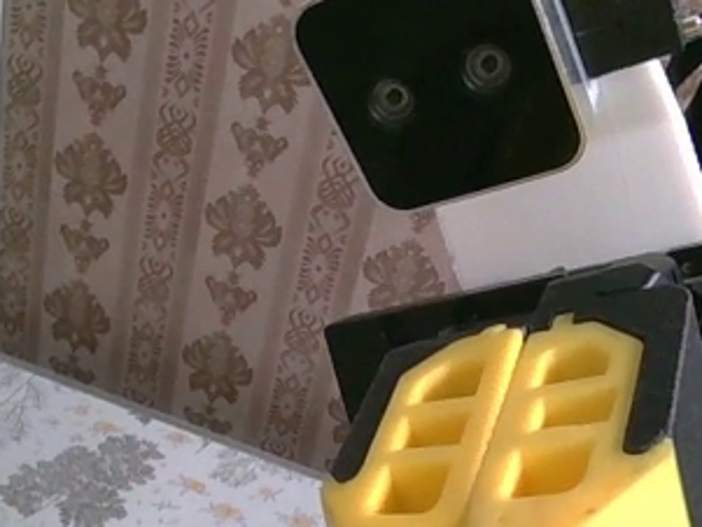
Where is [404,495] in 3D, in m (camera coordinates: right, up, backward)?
(0.008, -0.033, -0.125)

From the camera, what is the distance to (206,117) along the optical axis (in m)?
0.747

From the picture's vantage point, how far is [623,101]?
0.157m

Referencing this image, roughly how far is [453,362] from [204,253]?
65.7 cm

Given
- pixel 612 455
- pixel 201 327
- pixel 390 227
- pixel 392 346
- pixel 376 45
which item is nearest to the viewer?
pixel 612 455

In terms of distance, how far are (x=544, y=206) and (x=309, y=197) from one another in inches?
22.65

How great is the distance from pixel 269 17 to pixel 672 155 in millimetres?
581

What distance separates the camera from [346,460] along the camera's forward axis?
13.4 cm

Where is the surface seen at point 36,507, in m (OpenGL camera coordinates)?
(-0.221, -0.171, -0.630)

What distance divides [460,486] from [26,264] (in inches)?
31.23

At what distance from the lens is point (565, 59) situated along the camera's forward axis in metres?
0.152

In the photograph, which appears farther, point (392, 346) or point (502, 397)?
point (392, 346)

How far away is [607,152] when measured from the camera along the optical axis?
0.163 metres

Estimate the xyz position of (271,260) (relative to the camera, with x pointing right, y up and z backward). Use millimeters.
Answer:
(-66, 2, -767)

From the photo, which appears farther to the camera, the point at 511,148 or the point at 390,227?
the point at 390,227

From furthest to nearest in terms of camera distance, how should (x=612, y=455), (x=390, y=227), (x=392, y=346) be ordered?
1. (x=390, y=227)
2. (x=392, y=346)
3. (x=612, y=455)

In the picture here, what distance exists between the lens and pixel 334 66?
6.35 inches

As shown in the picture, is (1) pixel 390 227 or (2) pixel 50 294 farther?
(2) pixel 50 294

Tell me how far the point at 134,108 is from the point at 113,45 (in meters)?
0.050

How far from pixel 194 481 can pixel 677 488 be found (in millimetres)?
628

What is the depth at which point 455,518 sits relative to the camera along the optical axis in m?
0.112

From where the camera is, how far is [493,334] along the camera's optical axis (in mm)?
146

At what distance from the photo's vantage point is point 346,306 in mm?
759
